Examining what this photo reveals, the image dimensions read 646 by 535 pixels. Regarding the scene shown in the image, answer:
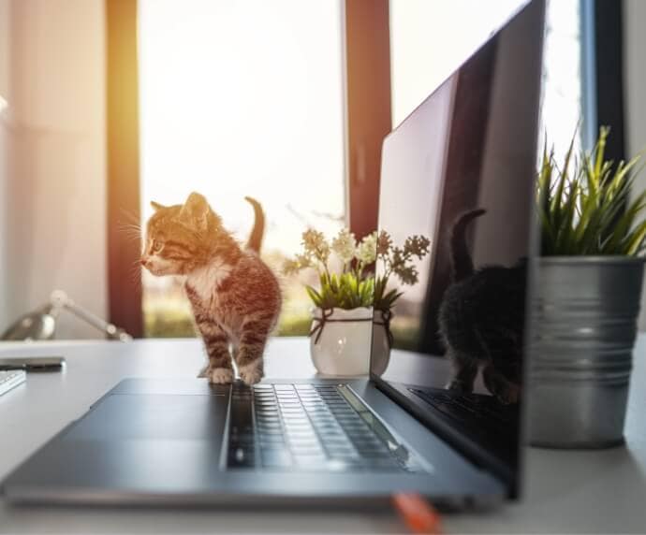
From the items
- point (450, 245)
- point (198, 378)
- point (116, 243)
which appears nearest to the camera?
point (450, 245)

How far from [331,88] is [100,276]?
42.3 inches

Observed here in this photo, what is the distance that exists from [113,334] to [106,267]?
13.6 inches

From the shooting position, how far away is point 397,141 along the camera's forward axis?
828 mm

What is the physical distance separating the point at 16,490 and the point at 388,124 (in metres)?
2.15

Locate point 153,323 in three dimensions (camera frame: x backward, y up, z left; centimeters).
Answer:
(-235, -20, 61)

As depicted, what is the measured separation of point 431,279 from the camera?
0.61 m

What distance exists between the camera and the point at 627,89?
2.46 meters

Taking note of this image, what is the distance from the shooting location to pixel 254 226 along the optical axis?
39.3 inches

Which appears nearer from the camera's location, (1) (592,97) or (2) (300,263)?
(2) (300,263)

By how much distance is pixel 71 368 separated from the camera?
104 cm

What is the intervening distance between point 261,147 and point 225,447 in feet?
6.53

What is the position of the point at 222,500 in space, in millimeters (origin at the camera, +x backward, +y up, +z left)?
(-356, -126, 54)

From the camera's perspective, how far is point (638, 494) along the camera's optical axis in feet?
1.38

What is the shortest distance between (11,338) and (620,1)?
242 cm

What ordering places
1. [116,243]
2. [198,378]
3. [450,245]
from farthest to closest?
[116,243]
[198,378]
[450,245]

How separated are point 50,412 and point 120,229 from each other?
158 centimetres

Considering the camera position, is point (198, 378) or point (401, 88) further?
point (401, 88)

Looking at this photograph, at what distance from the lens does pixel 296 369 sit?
1.00 meters

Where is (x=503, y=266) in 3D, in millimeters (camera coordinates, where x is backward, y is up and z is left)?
(-436, 1, -119)

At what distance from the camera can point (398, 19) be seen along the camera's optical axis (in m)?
2.40

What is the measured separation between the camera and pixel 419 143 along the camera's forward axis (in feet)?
2.30
